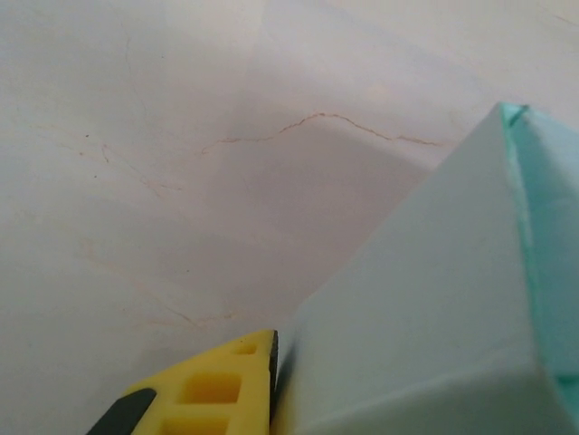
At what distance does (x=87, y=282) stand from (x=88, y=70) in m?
0.086

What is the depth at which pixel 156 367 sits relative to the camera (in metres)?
0.107

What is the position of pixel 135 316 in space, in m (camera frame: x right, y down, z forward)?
(-0.048, 0.031, 0.110)

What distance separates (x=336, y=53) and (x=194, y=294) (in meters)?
0.150

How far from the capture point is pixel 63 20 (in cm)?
14.6

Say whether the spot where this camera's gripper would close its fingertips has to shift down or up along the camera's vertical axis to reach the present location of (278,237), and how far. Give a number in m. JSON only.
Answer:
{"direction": "up", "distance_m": 0.027}

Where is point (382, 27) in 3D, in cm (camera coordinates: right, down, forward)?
(5.7, -11.7, 21.9)

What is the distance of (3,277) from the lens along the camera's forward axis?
0.338 ft

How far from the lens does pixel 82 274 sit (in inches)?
4.34

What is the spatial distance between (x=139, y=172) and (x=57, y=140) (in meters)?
0.030

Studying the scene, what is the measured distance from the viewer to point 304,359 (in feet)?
0.295

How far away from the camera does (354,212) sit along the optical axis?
0.506ft

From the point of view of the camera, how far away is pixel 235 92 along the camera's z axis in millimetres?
159

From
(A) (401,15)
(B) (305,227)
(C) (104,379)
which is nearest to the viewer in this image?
(C) (104,379)

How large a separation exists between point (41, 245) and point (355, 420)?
10.6cm

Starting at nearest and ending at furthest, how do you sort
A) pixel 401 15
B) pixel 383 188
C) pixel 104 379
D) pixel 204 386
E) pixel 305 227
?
pixel 204 386
pixel 104 379
pixel 305 227
pixel 383 188
pixel 401 15

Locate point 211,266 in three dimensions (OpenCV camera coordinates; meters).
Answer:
(-0.028, 0.017, 0.124)

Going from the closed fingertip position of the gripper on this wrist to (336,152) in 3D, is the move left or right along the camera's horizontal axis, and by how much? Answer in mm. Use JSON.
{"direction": "right", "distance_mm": 20}

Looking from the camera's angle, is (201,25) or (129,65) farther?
(201,25)

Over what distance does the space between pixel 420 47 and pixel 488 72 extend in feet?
0.182

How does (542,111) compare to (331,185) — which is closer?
(331,185)

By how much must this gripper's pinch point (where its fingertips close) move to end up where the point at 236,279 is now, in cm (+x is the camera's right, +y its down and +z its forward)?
(-2.0, -1.3, 3.2)

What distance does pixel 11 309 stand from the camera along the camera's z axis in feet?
0.330

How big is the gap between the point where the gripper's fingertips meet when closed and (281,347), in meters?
0.022

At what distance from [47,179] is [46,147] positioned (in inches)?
0.51

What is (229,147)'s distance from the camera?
147 mm

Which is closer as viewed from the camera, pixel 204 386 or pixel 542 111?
pixel 204 386
